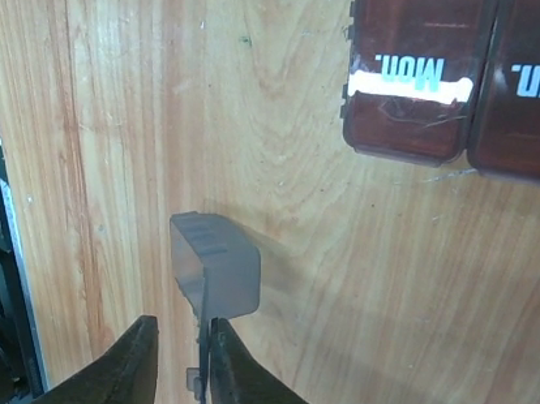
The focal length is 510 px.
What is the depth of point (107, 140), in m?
0.216
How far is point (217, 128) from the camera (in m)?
0.176
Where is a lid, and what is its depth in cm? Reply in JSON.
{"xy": [421, 13], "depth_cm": 10.1}
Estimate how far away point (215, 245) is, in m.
0.170
